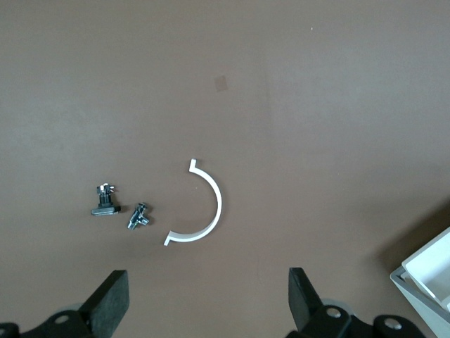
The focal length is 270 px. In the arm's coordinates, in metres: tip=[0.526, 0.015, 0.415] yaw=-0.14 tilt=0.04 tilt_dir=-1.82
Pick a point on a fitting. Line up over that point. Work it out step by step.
Fitting: at (138, 216)
Going straight down, the gripper lands at: (223, 175)
Error right in the picture ~ -0.180 m
Error up in the picture ~ -0.083 m
Picture right, in the arm's axes = (cos(yaw), sin(yaw)) = (cos(-0.14), sin(-0.14)) = (0.990, -0.140)
Picture up, in the arm's axes = (-sin(yaw), cos(yaw)) = (0.140, 0.990)
Move = error right * picture right + error up * picture up = -0.180 * (0.990, -0.140) + (-0.083) * (0.140, 0.990) = (-0.190, -0.057) m
New position = tip + move = (0.526, 0.015) + (-0.190, -0.057) = (0.336, -0.042) m
Distance to move = sqrt((-0.190)**2 + (-0.057)**2) = 0.198 m
Lined up before moving (within 0.02 m)? 0.198 >= 0.02, so no
